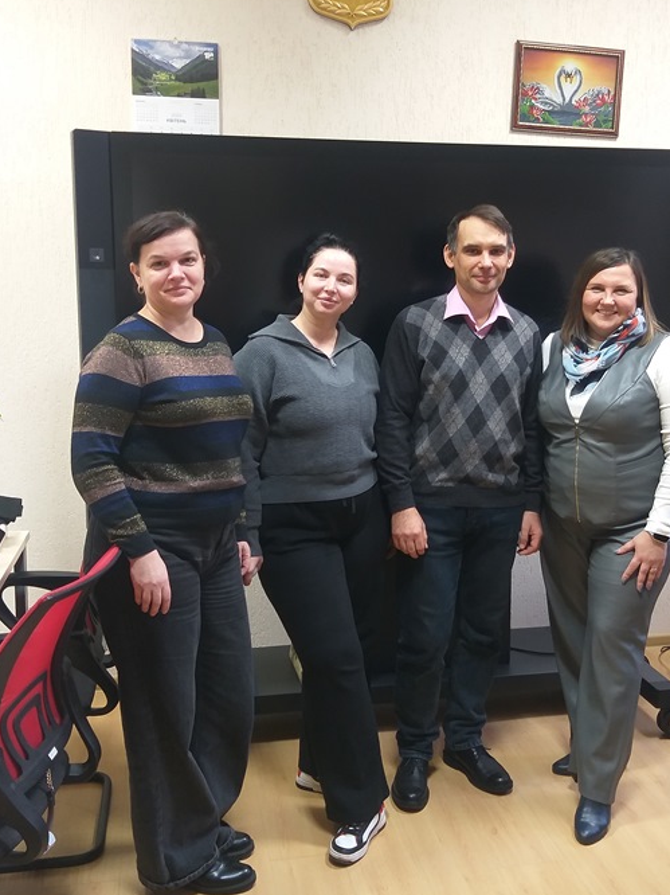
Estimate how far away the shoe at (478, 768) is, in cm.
255.0
